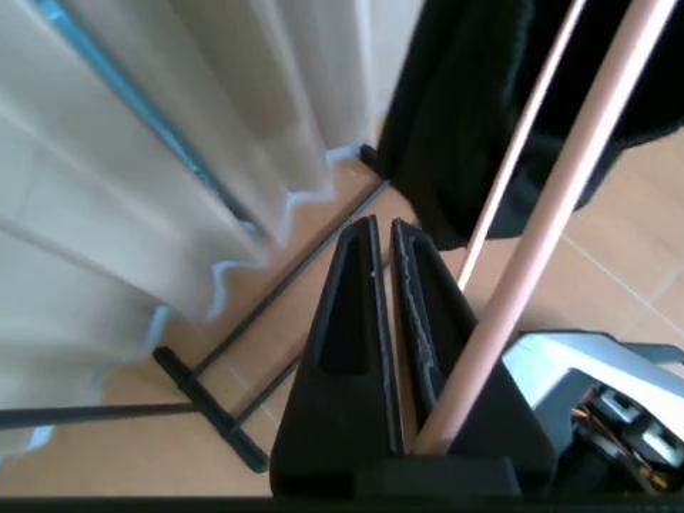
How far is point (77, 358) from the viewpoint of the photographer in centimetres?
109.4

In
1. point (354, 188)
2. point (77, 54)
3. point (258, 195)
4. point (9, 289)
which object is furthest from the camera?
point (354, 188)

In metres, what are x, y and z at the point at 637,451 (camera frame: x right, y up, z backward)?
(0.577, -0.380, -0.893)

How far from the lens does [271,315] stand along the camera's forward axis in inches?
48.25

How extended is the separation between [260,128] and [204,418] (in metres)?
0.72

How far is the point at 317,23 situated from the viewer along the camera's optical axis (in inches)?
33.15

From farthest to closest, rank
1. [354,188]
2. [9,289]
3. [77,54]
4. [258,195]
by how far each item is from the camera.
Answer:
[354,188], [258,195], [9,289], [77,54]

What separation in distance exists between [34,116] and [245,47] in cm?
31.0

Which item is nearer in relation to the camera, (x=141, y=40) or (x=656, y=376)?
(x=141, y=40)

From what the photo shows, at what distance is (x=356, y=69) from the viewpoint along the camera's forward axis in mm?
980

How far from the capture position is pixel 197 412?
117.9cm

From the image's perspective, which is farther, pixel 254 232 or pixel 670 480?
pixel 254 232

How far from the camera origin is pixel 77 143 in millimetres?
668

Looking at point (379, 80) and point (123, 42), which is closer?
point (123, 42)

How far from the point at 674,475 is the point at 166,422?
1.13 meters

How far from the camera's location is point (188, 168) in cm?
81.9

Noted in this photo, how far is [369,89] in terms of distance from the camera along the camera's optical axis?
1071mm

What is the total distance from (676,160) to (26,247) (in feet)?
4.84

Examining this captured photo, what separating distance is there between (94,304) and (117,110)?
1.639 ft

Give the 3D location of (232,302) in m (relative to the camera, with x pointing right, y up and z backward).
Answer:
(-0.292, -0.124, -1.253)

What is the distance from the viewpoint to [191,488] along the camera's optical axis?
1132 mm

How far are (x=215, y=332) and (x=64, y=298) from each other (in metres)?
0.42

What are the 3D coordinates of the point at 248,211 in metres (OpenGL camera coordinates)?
(-0.205, 0.099, -1.029)
